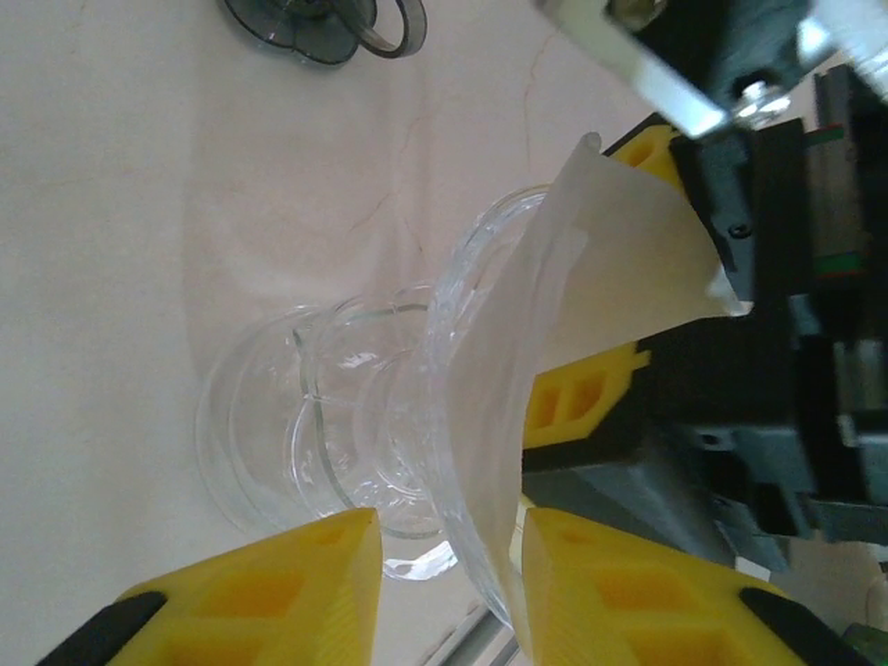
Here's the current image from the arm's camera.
The photo shows the white paper coffee filter at x=612, y=264, relative to the smoky disc at x=312, y=21, on the right.
depth from camera, the white paper coffee filter at x=612, y=264 vs the smoky disc at x=312, y=21: closer
the on-screen vertical direction for getting the smoky disc at x=312, y=21 to the white paper coffee filter at x=612, y=264 is down
